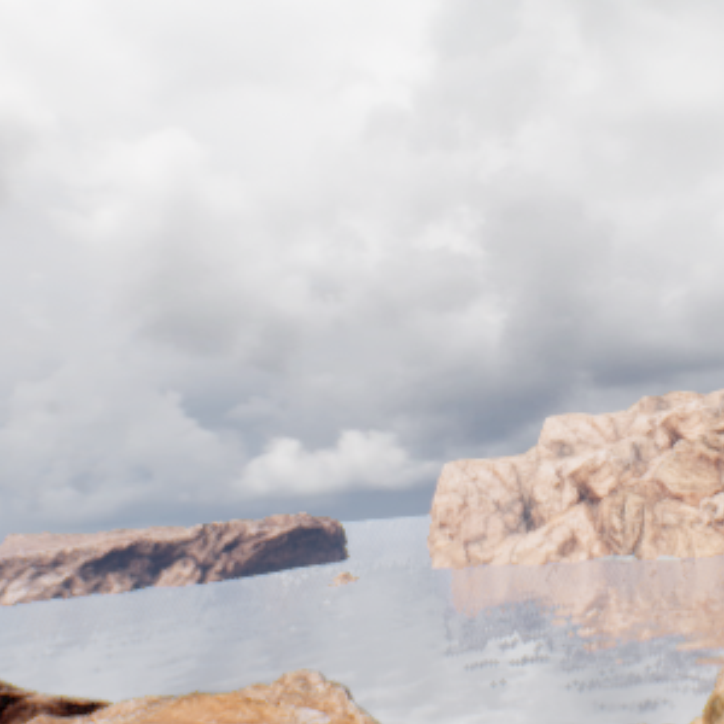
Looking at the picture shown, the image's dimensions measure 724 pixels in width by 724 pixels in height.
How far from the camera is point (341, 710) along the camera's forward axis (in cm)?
6776

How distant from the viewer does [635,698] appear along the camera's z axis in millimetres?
82251

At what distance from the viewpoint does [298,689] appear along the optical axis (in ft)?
238

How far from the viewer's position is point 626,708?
79557mm

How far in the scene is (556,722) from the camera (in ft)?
256

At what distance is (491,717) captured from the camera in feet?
270
